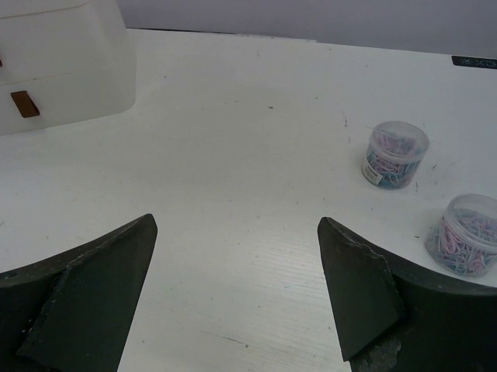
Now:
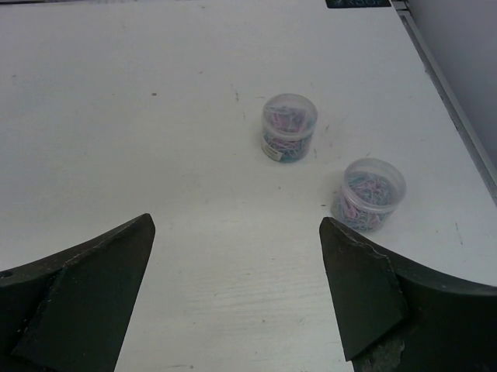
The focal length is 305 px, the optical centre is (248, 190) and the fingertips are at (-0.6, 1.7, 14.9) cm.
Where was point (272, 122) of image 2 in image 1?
[381, 142]
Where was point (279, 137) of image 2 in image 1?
[384, 158]
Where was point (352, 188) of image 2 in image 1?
[457, 219]
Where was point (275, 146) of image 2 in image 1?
[377, 168]
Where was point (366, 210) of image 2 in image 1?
[470, 243]
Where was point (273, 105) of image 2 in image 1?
[384, 128]
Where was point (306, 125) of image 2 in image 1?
[414, 152]
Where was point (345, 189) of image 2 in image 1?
[448, 218]
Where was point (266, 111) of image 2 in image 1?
[376, 132]
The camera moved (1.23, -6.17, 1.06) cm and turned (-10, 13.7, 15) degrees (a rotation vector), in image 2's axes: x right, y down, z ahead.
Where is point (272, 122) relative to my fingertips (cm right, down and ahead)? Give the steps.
Same point in image 1: (381, 142)
Lens distortion: small
Corrected for the turn = (381, 142) rotated by (10, -13.7, -15) degrees = (283, 67)
Parallax in y = 67 - 122 = -55 px
Pixels from centre = 67 - 190 = -123 px
Depth = (focal length * move down - pixels from centre * move ahead) / parallax = (305 * (-6.17) - (-123) * 1.06) / (-55) = (-1881.85 - (-130.38)) / (-55) = -1751.47 / (-55) = 31.8 cm
Right of the camera = (x - centre x) * depth / focal length = (272 - 248) * 31.8 / 305 = 2.5 cm
Down from the camera = (y - centre y) * depth / focal length = (122 - 190) * 31.8 / 305 = -7.1 cm
From the fingertips = (right, down, depth) - fingertips = (2.5, -7.1, 31.8) - (-0.6, 1.7, 14.9) = (3.1, -8.8, 16.9) cm
Between the fingers? no
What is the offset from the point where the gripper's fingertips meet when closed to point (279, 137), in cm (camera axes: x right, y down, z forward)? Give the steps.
Same point in image 1: (384, 158)
Lens distortion: small
Corrected for the turn = (384, 158) rotated by (10, -13.7, -15) degrees = (289, 83)
Parallax in y = 83 - 137 = -54 px
Pixels from centre = 83 - 190 = -107 px
Depth = (focal length * move down - pixels from centre * move ahead) / parallax = (305 * (-6.17) - (-107) * 1.06) / (-54) = (-1881.85 - (-113.42)) / (-54) = -1768.43 / (-54) = 32.7 cm
Right of the camera = (x - centre x) * depth / focal length = (279 - 248) * 32.7 / 305 = 3.3 cm
Down from the camera = (y - centre y) * depth / focal length = (137 - 190) * 32.7 / 305 = -5.7 cm
From the fingertips = (right, down, depth) - fingertips = (3.3, -5.7, 32.7) - (-0.6, 1.7, 14.9) = (3.9, -7.4, 17.8) cm
Between the fingers? no
